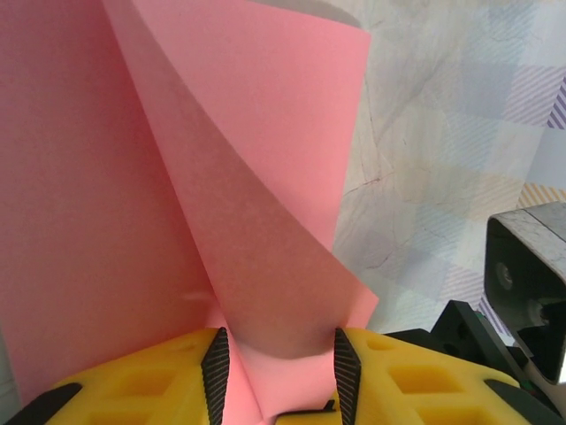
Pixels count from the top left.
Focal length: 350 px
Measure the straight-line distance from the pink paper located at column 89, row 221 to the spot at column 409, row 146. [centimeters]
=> 13.5 cm
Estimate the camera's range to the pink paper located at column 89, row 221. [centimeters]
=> 6.2 cm
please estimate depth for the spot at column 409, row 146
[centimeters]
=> 15.5 cm
